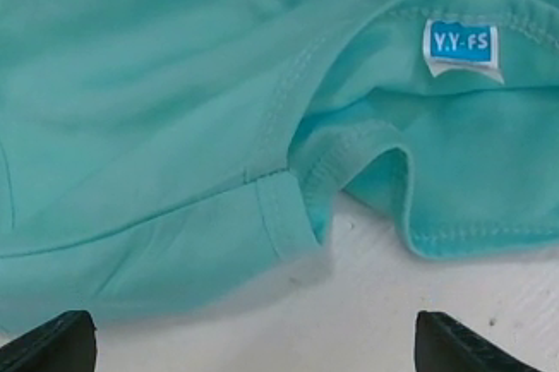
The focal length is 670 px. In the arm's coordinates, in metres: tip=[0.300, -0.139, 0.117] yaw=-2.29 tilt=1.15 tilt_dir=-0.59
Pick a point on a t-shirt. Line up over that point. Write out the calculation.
T-shirt: pixel (139, 45)
Spot straight below the gripper: (343, 360)
Gap right in the picture ≈ -0.073 m
Gap up in the picture ≈ 0.125 m
Picture right, in the arm's axes = (cos(yaw), sin(yaw)) = (cos(-2.29), sin(-2.29)) = (-0.659, -0.752)
Picture up, in the arm's axes = (-sin(yaw), cos(yaw)) = (0.752, -0.659)
Move = gap right × picture right + gap up × picture up = -0.073 × (-0.659, -0.752) + 0.125 × (0.752, -0.659) = (0.142, -0.027) m
New position = tip + move = (0.300, -0.139) + (0.142, -0.027) = (0.442, -0.166) m
Length of the move = √(0.142² + (-0.027)²) = 0.145 m
Lined up before the move (within 0.02 m)? 0.145 ≥ 0.02, so no
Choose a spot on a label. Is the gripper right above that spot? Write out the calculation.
Label: pixel (455, 45)
Spot straight below the gripper: (343, 360)
Gap right in the picture ≈ 0.049 m
Gap up in the picture ≈ 0.102 m
Picture right, in the arm's axes = (cos(yaw), sin(yaw)) = (cos(-2.29), sin(-2.29)) = (-0.659, -0.752)
Picture up, in the arm's axes = (-sin(yaw), cos(yaw)) = (0.752, -0.659)
Move = gap right × picture right + gap up × picture up = 0.049 × (-0.659, -0.752) + 0.102 × (0.752, -0.659) = (0.044, -0.104) m
New position = tip + move = (0.300, -0.139) + (0.044, -0.104) = (0.344, -0.243) m
Length of the move = √(0.044² + (-0.104)²) = 0.113 m
Lined up (within 0.02 m)? 0.113 ≥ 0.02, so no
